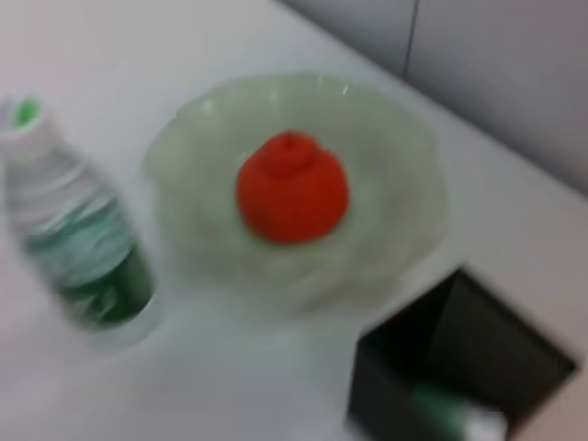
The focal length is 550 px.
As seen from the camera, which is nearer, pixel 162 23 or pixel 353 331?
pixel 353 331

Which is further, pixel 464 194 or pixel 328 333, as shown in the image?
pixel 464 194

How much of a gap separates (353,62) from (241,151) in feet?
0.62

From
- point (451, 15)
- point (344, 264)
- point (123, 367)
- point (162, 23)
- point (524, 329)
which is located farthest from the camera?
point (162, 23)

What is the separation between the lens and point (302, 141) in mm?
386

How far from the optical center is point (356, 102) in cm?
46.6

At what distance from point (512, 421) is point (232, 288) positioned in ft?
0.65

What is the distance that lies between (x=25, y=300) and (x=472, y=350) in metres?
0.30

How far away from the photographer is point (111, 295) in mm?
328

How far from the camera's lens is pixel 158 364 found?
14.29 inches

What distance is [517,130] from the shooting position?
1.628ft

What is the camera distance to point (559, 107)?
0.45m

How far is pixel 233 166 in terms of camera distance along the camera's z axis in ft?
1.50

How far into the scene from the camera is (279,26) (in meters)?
0.62

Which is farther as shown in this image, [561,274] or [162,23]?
[162,23]

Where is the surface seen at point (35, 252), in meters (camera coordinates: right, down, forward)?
(-0.138, 0.016, 0.294)

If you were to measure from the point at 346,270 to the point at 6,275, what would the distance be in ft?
0.81

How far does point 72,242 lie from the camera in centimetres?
28.9

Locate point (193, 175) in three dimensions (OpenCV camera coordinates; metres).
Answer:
(-0.083, -0.036, 0.433)

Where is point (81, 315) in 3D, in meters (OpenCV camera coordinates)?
(-0.132, 0.057, 0.338)

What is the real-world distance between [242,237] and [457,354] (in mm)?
177

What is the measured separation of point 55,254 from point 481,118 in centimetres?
39.1

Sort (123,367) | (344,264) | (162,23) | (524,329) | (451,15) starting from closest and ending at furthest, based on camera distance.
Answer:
(524,329) → (123,367) → (344,264) → (451,15) → (162,23)
